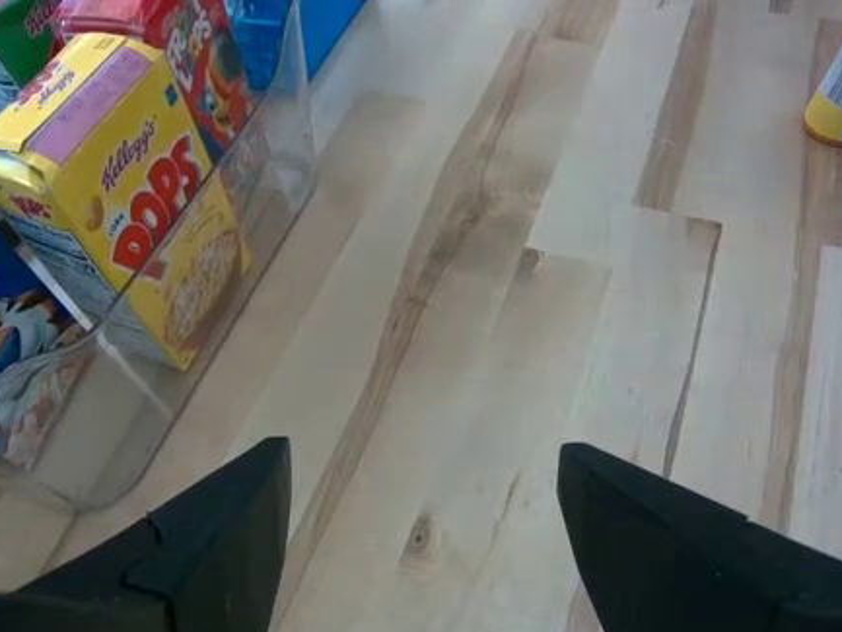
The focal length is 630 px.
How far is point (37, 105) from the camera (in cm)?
20.8
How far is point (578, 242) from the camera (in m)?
0.316
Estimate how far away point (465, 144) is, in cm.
36.2
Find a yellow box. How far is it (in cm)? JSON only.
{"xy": [84, 162], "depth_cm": 20.9}
